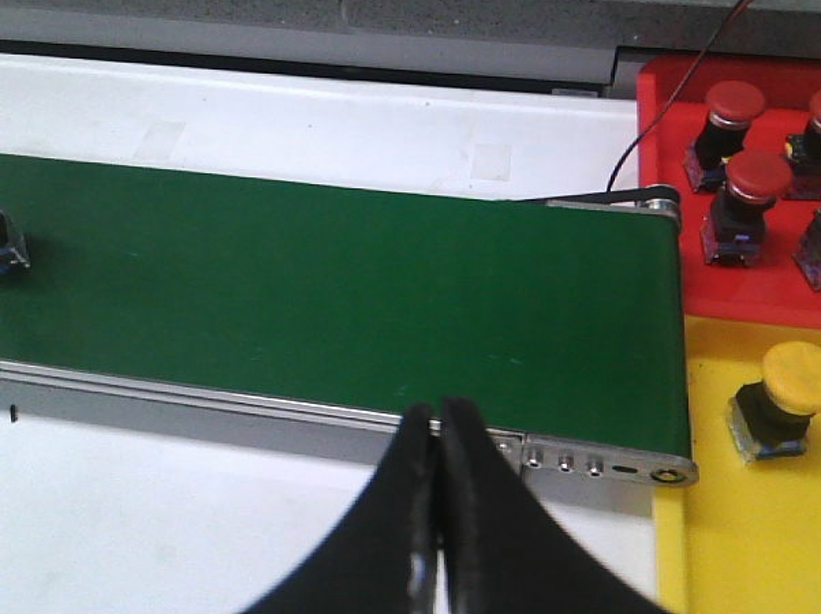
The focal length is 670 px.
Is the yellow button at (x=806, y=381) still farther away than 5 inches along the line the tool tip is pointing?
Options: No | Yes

Yes

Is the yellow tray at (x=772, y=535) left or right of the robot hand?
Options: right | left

right

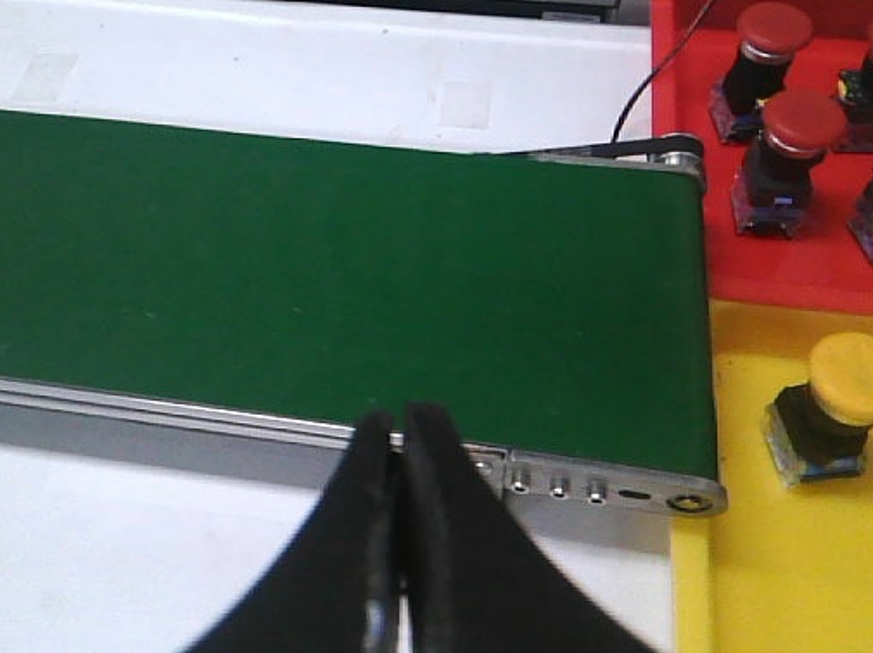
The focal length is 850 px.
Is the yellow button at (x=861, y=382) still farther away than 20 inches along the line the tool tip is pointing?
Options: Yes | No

No

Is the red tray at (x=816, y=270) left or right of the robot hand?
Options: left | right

right

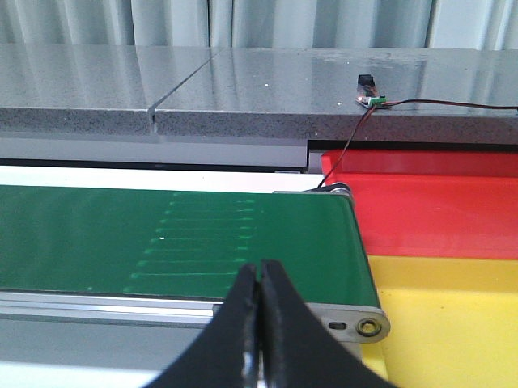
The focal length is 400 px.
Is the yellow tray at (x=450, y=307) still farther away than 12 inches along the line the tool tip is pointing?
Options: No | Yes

No

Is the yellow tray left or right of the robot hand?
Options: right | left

right

